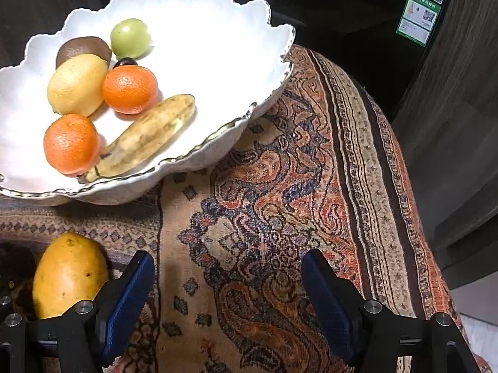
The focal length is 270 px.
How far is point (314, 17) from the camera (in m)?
0.29
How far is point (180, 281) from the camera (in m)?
0.15
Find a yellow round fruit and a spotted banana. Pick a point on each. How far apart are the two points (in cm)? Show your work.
Yellow round fruit: at (76, 84), depth ≈ 18.0 cm
Spotted banana: at (151, 135), depth ≈ 17.1 cm
Offset across the image ≈ 8.7 cm
Depth offset = 18.0 - 17.1 = 0.9 cm
Straight-line distance = √(offset across the image² + depth offset²) = √(8.7² + 0.9²) = 8.7 cm
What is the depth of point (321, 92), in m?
0.24
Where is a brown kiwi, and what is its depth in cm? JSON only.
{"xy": [82, 48], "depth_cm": 20.8}
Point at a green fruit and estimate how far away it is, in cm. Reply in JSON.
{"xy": [130, 37], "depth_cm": 23.8}
